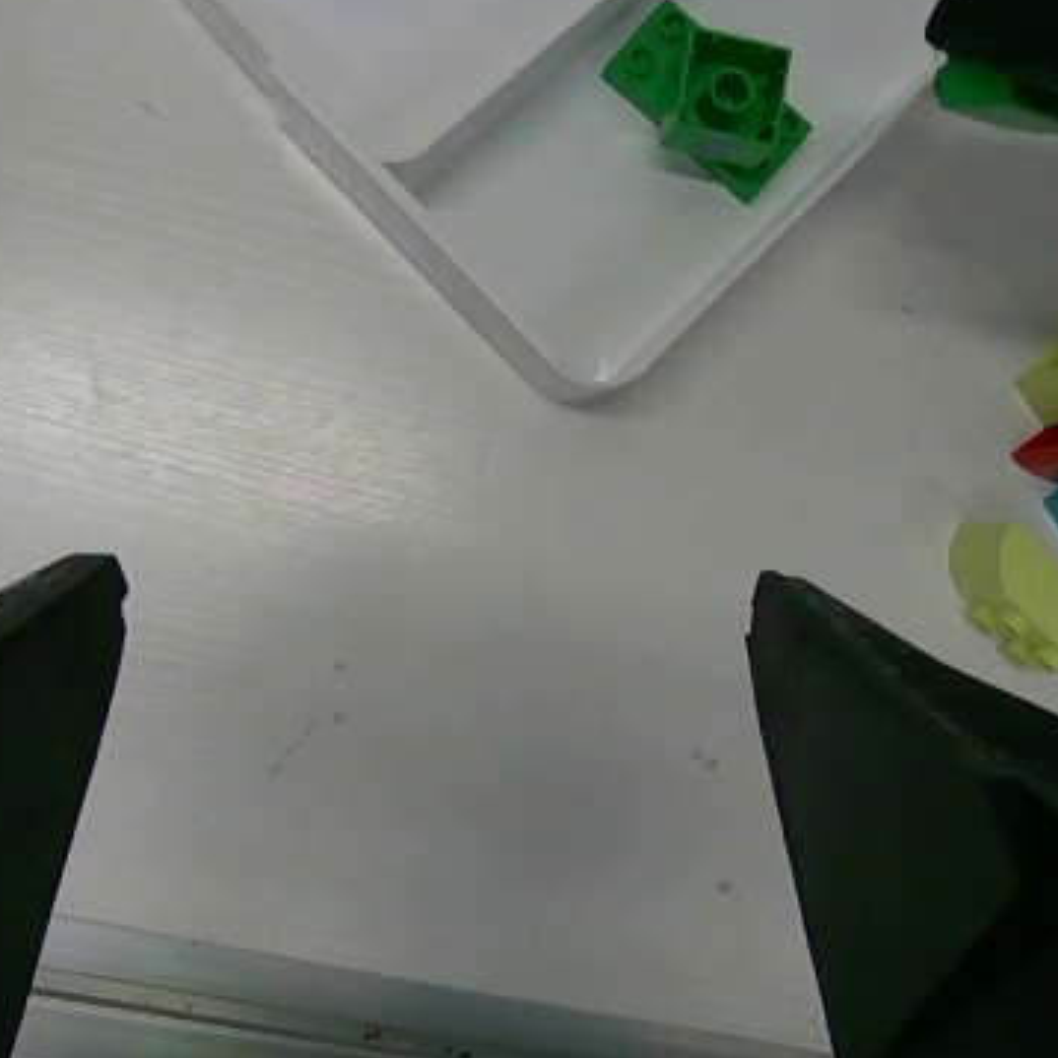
1. If a visual-servo error is the yellow-green brick at (1024, 598)'s pixel position minus the green lego at (707, 84)'s, does the x part of that error point right or left?
a. right
b. left
a.
2. Leave the rightmost of the two items and take the other. Which one gets taken, the yellow-green brick at (1024, 598) or the green lego at (707, 84)?
a. the yellow-green brick
b. the green lego
b.
3. Looking from the bottom of the picture upward, is the yellow-green brick at (1024, 598) seen earlier than the green lego at (707, 84)?
a. yes
b. no
a.
4. In a y-up frame laid over the photo, is the y component of the offset vector from the green lego at (707, 84) toward the yellow-green brick at (1024, 598) positive or negative?
a. positive
b. negative
b.
